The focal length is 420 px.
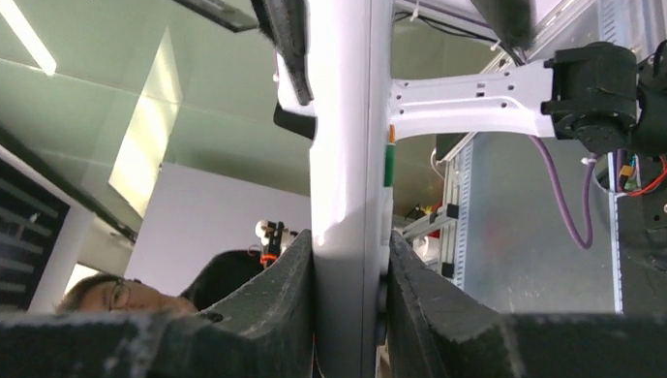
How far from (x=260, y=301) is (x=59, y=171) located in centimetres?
289.3

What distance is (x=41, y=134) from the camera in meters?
2.11

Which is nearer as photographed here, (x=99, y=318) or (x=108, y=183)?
(x=99, y=318)

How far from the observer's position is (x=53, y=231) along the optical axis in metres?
2.69

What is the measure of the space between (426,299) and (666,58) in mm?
505

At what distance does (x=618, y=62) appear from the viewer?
0.35 meters

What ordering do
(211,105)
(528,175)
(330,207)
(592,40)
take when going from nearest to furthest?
1. (330,207)
2. (592,40)
3. (528,175)
4. (211,105)

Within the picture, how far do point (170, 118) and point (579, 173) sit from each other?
1.62 meters

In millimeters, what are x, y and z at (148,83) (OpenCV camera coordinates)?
(-692, -394, 1584)

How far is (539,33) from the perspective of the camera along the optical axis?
0.69m

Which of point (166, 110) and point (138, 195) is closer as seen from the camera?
point (166, 110)

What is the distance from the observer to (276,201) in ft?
6.70

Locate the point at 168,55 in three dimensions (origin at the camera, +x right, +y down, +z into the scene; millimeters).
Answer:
(-555, -450, 1422)

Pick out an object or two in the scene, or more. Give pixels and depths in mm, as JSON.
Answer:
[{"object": "remote control", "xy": [350, 143], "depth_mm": 93}]

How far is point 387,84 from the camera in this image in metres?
0.09

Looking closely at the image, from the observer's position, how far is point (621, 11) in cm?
51.7

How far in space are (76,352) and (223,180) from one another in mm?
2085

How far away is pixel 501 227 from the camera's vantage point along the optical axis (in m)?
0.68
